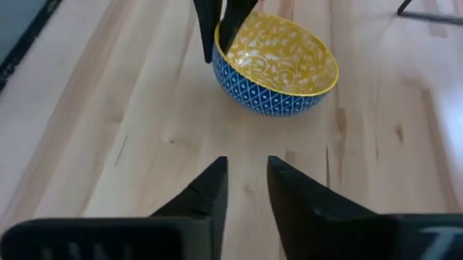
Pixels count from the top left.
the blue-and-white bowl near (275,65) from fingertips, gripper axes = right: 4 centimeters, up: 3 centimeters, forward: 17 centimeters
